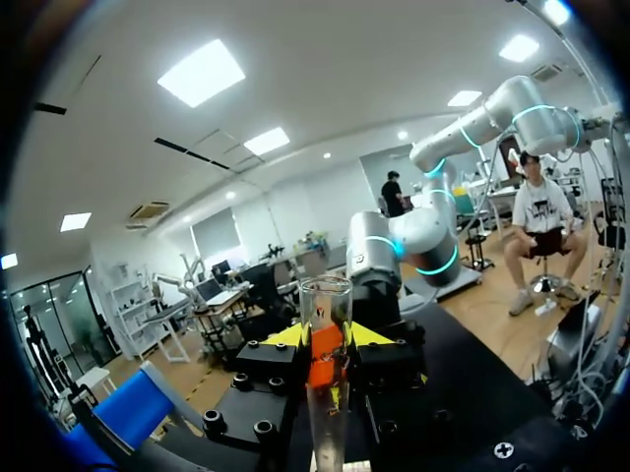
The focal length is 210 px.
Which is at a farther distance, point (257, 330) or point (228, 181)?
point (228, 181)

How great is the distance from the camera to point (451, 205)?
0.468 meters

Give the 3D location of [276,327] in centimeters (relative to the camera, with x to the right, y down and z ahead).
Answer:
(-39.9, 66.2, 157.4)

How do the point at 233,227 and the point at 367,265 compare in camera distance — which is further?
the point at 233,227

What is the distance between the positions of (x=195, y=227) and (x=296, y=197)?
10.253 feet

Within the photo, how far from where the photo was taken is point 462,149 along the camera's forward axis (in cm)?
43.3

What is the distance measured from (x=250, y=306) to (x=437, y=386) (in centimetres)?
301.4

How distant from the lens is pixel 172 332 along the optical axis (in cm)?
214.1

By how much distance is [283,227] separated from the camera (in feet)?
16.849

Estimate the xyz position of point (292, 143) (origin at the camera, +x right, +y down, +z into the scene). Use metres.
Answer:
(-0.551, -1.747, 3.201)

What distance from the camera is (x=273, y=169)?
12.722 feet

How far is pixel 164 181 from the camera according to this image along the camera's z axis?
2.377m

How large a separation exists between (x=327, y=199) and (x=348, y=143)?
5.237ft

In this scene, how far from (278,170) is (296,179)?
0.979 m

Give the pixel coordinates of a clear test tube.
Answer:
[327, 296]

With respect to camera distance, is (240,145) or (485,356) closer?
(485,356)

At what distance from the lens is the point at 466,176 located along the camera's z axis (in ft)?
14.295

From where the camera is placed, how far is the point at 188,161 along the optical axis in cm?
227.0
